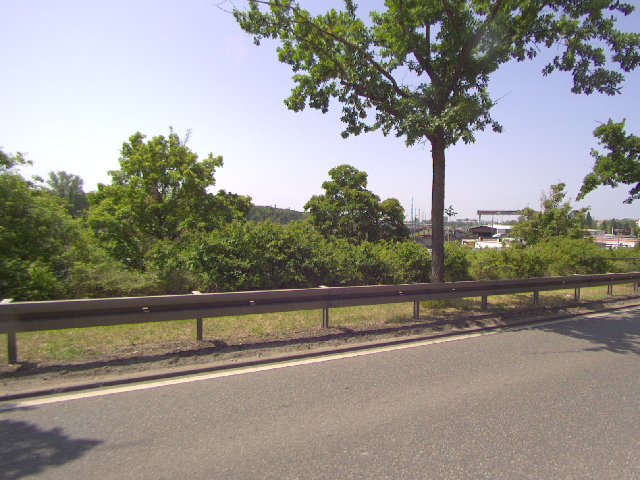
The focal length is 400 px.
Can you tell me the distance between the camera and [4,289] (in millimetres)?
7373

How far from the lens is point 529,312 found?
8.21m

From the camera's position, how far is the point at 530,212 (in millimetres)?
24427

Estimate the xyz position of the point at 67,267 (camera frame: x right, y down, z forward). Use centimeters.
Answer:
(-498, 51, 799)

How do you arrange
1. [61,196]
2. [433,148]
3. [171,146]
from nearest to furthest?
[433,148], [61,196], [171,146]

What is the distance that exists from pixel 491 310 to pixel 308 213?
1282cm

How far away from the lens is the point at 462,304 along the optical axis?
8.30m

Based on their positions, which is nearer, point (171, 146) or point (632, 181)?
point (171, 146)

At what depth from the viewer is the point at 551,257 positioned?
57.4 feet

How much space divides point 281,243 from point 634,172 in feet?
43.1

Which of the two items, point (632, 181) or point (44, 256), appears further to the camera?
point (632, 181)

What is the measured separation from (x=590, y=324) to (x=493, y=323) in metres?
2.03

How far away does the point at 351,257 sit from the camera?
11353mm

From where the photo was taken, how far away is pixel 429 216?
8370 mm

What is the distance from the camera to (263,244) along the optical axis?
1043cm

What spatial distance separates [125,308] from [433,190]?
6136mm

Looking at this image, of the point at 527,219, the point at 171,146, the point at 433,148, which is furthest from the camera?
the point at 527,219

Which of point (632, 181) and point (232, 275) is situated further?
point (632, 181)

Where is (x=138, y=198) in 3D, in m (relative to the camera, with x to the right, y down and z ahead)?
(-4.64, -1.01, 10.30)

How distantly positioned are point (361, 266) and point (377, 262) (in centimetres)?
51

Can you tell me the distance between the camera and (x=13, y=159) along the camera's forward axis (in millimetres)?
8696

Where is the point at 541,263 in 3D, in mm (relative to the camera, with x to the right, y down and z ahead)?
(9494, 980, 16695)

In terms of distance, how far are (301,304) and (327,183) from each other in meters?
13.0
